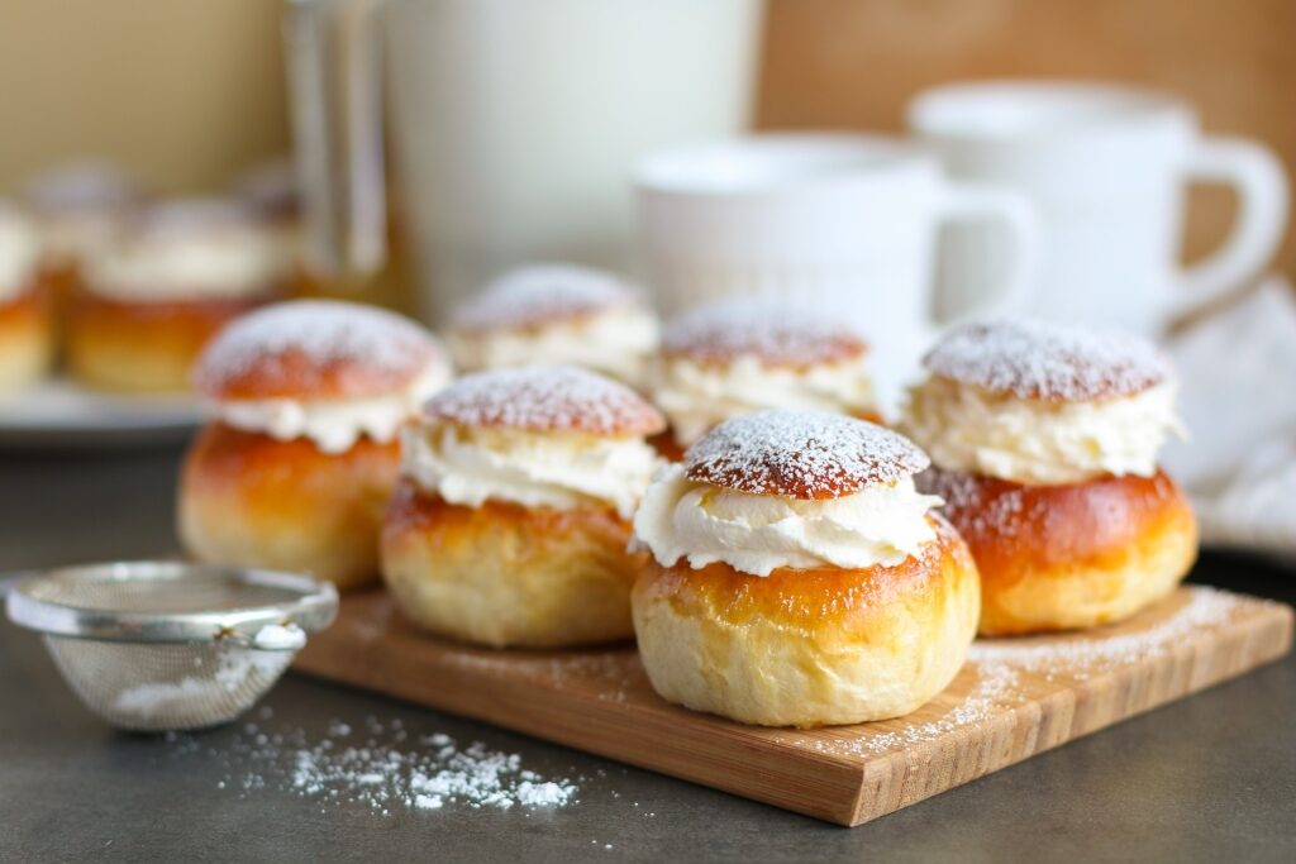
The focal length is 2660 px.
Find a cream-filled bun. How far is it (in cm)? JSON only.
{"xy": [801, 574], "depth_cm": 57.9}
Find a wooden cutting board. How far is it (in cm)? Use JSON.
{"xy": [832, 758], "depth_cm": 56.5}
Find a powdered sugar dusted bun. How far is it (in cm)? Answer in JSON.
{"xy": [1043, 404], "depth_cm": 63.2}
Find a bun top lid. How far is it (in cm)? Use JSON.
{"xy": [317, 353], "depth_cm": 69.9}
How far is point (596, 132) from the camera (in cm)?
89.1
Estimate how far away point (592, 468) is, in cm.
64.2
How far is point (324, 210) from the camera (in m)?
0.908
